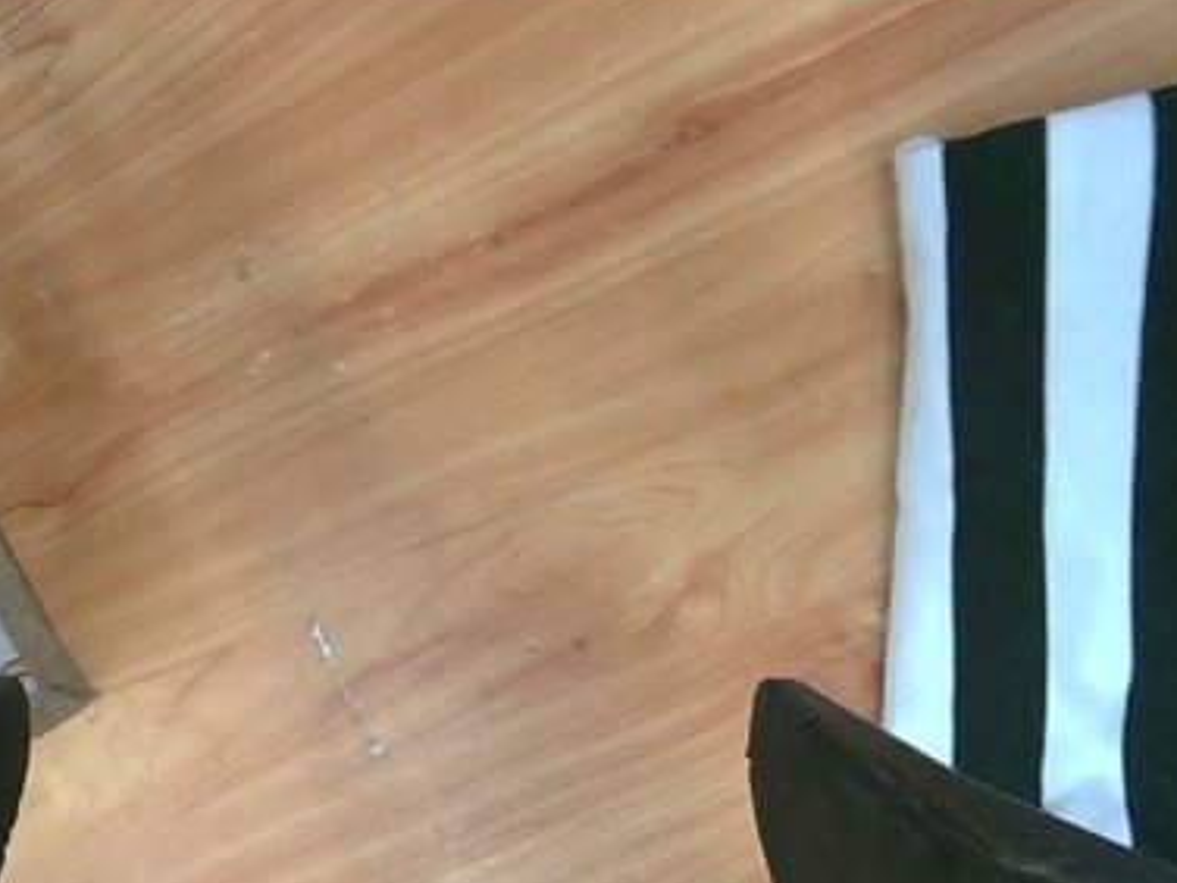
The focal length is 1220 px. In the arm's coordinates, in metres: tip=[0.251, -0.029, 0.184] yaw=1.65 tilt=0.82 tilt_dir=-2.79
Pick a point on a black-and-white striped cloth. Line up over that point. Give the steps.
Black-and-white striped cloth: pixel (1172, 590)
Going straight down, the gripper lands at: (599, 568)
Gap right in the image ≈ 0.127 m
Gap up in the image ≈ 0.001 m
Image right, in the arm's axes = (cos(yaw), sin(yaw)) = (cos(1.65), sin(1.65)) = (-0.079, 0.997)
Image up, in the arm's axes = (-sin(yaw), cos(yaw)) = (-0.997, -0.079)
Move = gap right · image right + gap up · image up = 0.127 · (-0.079, 0.997) + 0.001 · (-0.997, -0.079) = (-0.011, 0.127) m
Target = tip + move = (0.251, -0.029) + (-0.011, 0.127) = (0.240, 0.098) m
Distance to move = √((-0.011)² + 0.127²) = 0.127 m
Lined up already (within 0.02 m)? 0.127 ≥ 0.02, so no
